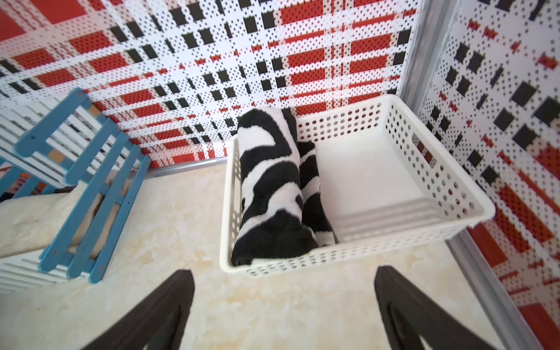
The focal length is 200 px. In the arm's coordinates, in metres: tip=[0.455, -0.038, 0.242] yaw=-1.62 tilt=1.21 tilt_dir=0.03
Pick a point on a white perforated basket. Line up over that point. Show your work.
White perforated basket: pixel (401, 197)
Spot straight below the gripper: (314, 336)
Offset right in the picture ≈ 0.176 m
Offset up in the picture ≈ 0.184 m
Picture right, in the arm's axes = (cos(yaw), sin(yaw)) = (cos(-1.62), sin(-1.62)) = (-0.049, -0.999)
Picture up, in the arm's axes = (-sin(yaw), cos(yaw)) = (0.999, -0.049)
Move = offset right · picture right + offset up · picture up = 0.176 · (-0.049, -0.999) + 0.184 · (0.999, -0.049) = (0.175, -0.185) m
New position = tip + move = (0.455, -0.038) + (0.175, -0.185) = (0.630, -0.223) m
Distance to move = √(0.175² + (-0.185)²) = 0.255 m
Lined up already (within 0.02 m)? 0.255 ≥ 0.02, so no
